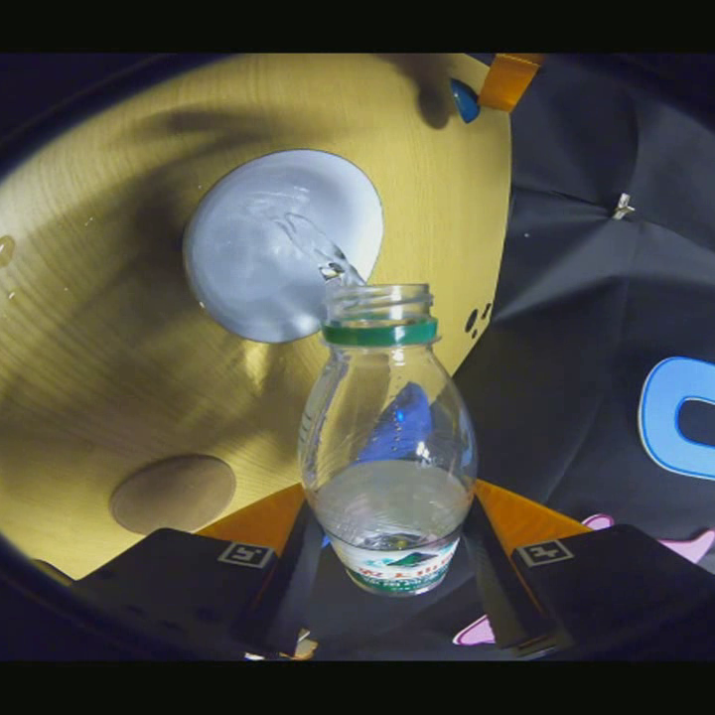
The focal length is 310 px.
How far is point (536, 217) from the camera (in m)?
0.524
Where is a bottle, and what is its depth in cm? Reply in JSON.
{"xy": [386, 448], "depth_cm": 9.3}
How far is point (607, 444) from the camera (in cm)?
43.7
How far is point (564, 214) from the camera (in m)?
0.486
